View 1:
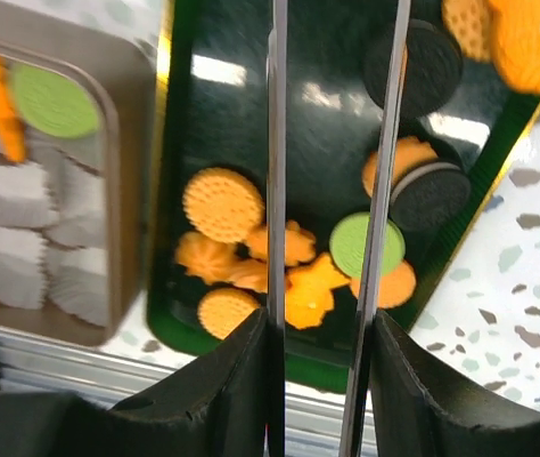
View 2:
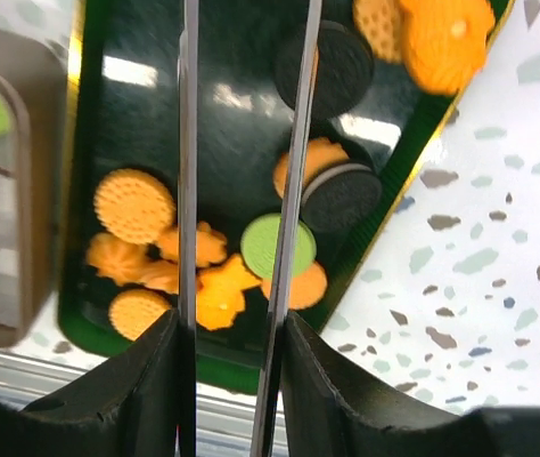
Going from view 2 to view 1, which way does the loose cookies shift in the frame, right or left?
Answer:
Right
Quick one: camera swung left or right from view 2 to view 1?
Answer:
Left
